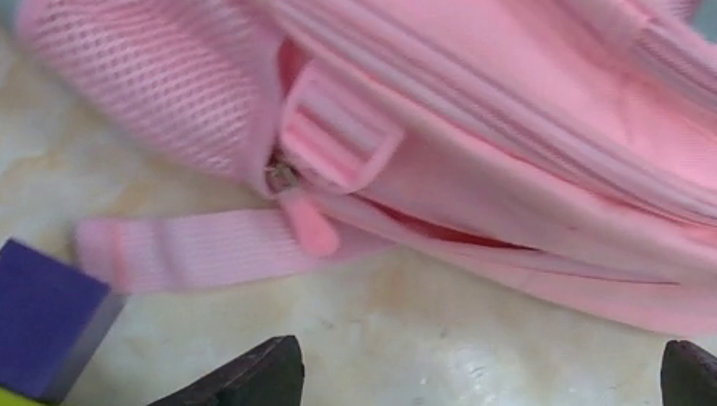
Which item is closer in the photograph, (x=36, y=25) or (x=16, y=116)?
(x=36, y=25)

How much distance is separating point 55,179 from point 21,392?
0.270 feet

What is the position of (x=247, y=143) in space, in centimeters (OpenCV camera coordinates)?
(-3.4, -1.8, 22.7)

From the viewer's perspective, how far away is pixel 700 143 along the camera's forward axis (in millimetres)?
188

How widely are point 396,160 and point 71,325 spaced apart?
10.9cm

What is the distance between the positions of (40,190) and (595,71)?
0.19 meters

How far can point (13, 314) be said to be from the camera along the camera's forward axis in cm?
21.4

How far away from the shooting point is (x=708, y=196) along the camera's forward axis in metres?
0.18

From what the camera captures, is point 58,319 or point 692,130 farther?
point 58,319

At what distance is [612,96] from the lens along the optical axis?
18.8 centimetres

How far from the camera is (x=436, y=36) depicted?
188 millimetres

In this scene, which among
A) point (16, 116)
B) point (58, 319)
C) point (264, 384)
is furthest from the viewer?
point (16, 116)

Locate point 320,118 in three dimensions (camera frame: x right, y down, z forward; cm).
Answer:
(-1.0, -2.4, 20.8)

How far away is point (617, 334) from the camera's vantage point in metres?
0.28

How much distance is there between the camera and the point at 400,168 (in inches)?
8.45

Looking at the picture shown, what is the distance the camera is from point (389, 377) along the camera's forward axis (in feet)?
0.85

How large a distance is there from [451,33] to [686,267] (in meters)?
0.10
